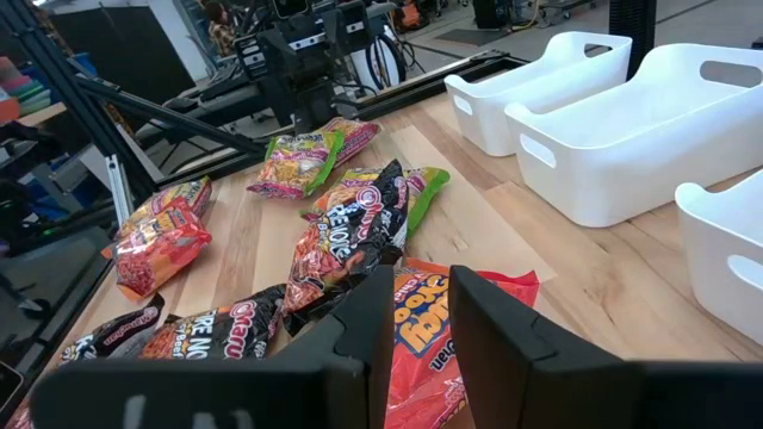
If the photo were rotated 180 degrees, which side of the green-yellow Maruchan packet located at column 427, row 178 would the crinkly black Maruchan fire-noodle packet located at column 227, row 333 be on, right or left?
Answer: right
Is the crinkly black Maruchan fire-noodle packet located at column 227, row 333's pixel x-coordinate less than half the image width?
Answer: yes
